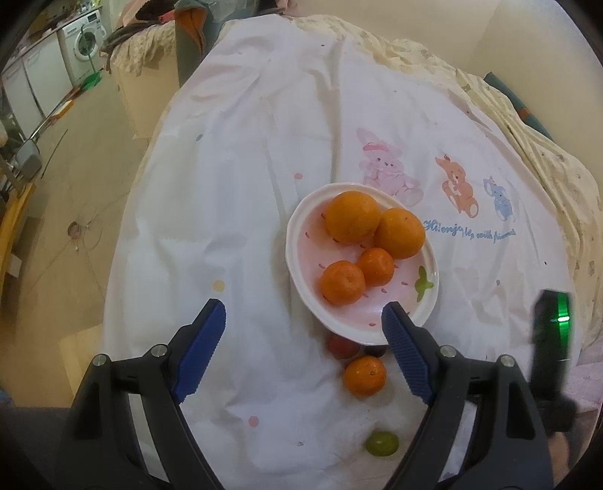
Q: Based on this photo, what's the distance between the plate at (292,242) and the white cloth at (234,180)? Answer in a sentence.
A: Going straight from the plate at (292,242) to the white cloth at (234,180) covers 9.8 cm.
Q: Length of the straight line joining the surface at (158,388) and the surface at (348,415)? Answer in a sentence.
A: The surface at (158,388) and the surface at (348,415) are 20.2 cm apart.
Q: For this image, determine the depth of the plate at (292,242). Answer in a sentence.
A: Seen from the camera, the plate at (292,242) lies at a depth of 23.4 cm.
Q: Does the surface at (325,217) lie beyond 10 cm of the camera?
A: Yes
